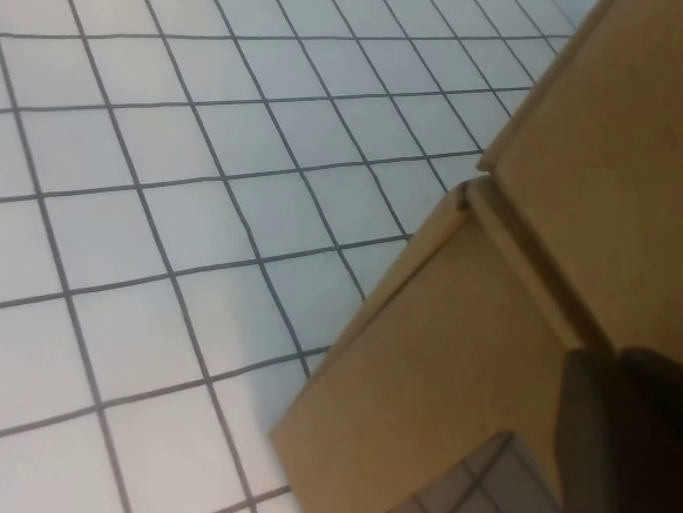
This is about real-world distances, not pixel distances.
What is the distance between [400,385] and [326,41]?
296mm

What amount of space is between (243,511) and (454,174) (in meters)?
0.225

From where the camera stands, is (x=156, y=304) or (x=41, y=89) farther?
(x=41, y=89)

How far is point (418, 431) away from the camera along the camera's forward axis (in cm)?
18.3

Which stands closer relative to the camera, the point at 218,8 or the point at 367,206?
the point at 367,206

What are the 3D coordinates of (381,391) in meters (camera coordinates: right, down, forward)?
(0.011, 0.037, 0.194)

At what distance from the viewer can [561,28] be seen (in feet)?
1.776

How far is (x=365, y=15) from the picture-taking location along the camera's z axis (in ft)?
1.517

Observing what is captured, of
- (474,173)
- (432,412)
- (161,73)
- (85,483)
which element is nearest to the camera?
(432,412)

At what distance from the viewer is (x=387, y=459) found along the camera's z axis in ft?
0.645

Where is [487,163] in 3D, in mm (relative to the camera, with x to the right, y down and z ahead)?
(31, -20, 153)

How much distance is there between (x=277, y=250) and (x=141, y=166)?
0.240 feet

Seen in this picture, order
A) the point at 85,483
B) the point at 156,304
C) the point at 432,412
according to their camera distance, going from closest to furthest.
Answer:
the point at 432,412 < the point at 85,483 < the point at 156,304

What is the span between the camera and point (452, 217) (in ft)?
0.511

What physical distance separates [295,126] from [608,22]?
26.4cm

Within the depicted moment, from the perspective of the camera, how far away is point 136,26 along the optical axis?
381 millimetres

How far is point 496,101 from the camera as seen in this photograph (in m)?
0.456

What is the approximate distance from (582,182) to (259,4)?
0.343 metres

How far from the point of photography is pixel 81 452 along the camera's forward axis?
0.792 ft

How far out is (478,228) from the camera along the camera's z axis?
5.98 inches

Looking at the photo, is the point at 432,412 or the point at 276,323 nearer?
the point at 432,412

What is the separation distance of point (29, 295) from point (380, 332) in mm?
151

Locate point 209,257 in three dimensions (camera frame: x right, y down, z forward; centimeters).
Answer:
(-5.7, 0.1, 30.8)
